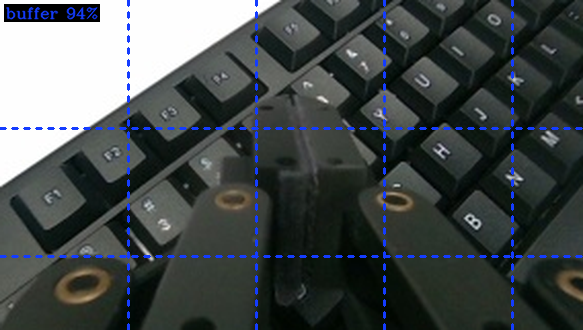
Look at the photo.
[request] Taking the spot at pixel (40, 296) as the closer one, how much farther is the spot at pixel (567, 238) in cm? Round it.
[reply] 6
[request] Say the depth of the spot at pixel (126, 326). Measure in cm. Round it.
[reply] 6
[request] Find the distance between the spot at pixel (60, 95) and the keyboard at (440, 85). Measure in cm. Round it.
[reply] 12
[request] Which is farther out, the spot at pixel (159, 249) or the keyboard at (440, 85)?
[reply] keyboard at (440, 85)
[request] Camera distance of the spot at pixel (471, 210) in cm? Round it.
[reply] 12
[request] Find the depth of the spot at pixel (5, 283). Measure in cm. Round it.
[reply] 10
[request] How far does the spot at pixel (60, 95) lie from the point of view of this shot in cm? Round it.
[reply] 14
